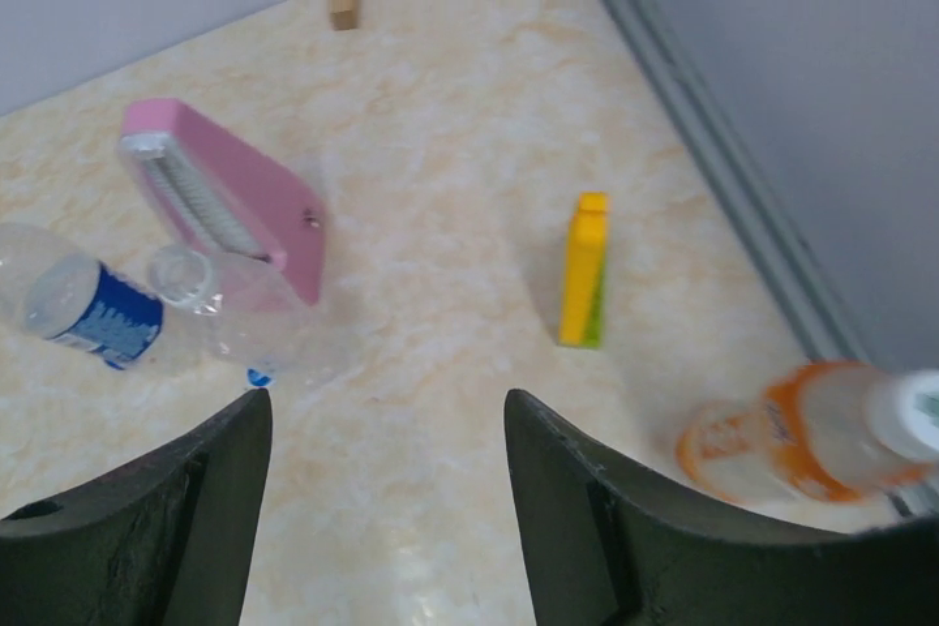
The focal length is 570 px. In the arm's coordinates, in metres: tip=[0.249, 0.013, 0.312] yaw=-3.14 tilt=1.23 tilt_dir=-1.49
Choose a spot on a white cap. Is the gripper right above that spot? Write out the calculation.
White cap: at (910, 403)
Where the gripper would land: (474, 479)
Gap right in the image ≈ 0.170 m
Gap up in the image ≈ 0.008 m
Image right, in the arm's axes = (cos(yaw), sin(yaw)) = (cos(-3.14), sin(-3.14)) = (-1.000, -0.002)
Image up, in the arm's axes = (-sin(yaw), cos(yaw)) = (0.002, -1.000)
Move = gap right × image right + gap up × image up = 0.170 × (-1.000, -0.002) + 0.008 × (0.002, -1.000) = (-0.170, -0.008) m
Target = tip + move = (0.249, 0.013) + (-0.170, -0.008) = (0.079, 0.005) m
Distance to move = √((-0.170)² + (-0.008)²) = 0.170 m
Lined up (within 0.02 m)? 0.170 ≥ 0.02, so no
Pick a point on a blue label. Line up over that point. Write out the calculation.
Blue label: at (115, 331)
Where the gripper would land: (474, 479)
Gap right in the image ≈ -0.244 m
Gap up in the image ≈ 0.095 m
Image right, in the arm's axes = (cos(yaw), sin(yaw)) = (cos(-3.14), sin(-3.14)) = (-1.000, -0.002)
Image up, in the arm's axes = (-sin(yaw), cos(yaw)) = (0.002, -1.000)
Move = gap right × image right + gap up × image up = -0.244 × (-1.000, -0.002) + 0.095 × (0.002, -1.000) = (0.244, -0.095) m
Target = tip + move = (0.249, 0.013) + (0.244, -0.095) = (0.493, -0.082) m
Distance to move = √(0.244² + (-0.095)²) = 0.262 m
Lined up already (within 0.02 m)? 0.262 ≥ 0.02, so no
